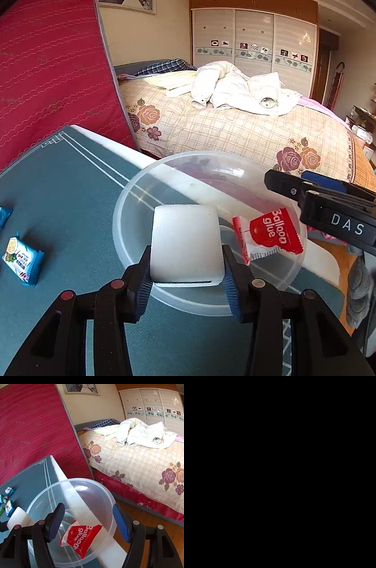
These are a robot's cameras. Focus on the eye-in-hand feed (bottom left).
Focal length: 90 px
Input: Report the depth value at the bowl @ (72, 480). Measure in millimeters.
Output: About 250mm from the camera.
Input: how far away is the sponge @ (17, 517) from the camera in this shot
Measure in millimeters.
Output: Roughly 102mm from the viewpoint.
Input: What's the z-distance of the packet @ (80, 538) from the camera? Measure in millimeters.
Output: It's about 119mm away.
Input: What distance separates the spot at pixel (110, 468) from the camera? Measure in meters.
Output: It's 0.884m away.
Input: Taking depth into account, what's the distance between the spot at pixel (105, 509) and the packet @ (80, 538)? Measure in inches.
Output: About 3.4in.
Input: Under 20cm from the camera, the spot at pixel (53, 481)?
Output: No
